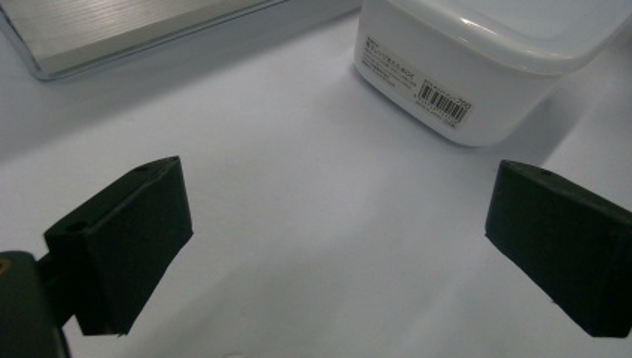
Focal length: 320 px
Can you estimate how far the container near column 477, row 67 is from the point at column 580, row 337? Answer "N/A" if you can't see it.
117 millimeters
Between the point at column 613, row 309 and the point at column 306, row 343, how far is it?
89 millimeters
